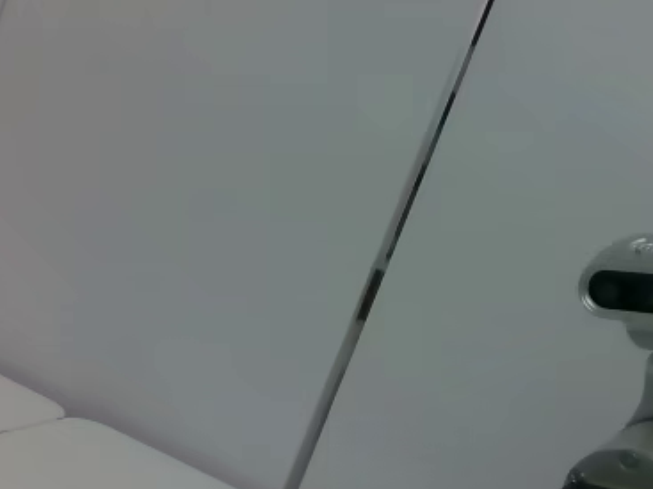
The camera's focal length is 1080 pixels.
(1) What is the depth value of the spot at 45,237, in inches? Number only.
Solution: 34.9
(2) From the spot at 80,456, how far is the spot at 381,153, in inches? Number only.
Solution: 12.2
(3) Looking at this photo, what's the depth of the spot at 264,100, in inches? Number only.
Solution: 32.8
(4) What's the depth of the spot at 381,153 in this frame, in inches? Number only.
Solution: 31.8
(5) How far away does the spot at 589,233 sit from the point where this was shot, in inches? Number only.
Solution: 30.1
